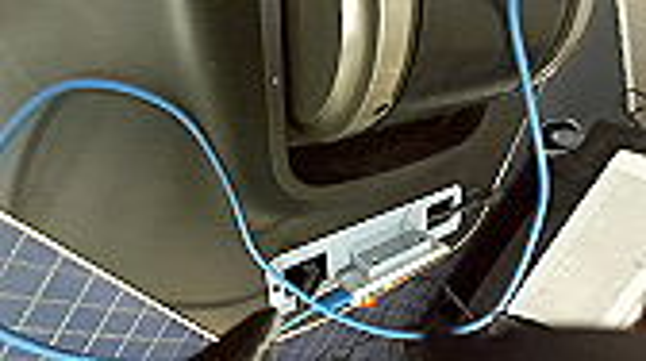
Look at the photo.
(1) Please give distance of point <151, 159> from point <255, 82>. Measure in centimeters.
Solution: approximately 7.0 centimetres
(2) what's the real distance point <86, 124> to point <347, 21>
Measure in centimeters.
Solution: approximately 13.3 centimetres
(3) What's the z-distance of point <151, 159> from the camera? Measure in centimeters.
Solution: approximately 18.8 centimetres
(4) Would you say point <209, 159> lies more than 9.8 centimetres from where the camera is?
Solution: yes
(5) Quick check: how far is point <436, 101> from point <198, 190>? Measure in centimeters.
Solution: approximately 14.4 centimetres
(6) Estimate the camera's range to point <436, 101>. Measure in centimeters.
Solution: approximately 18.2 centimetres
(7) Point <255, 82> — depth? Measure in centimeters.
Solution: approximately 18.1 centimetres
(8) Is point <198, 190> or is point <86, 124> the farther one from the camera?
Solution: point <198, 190>
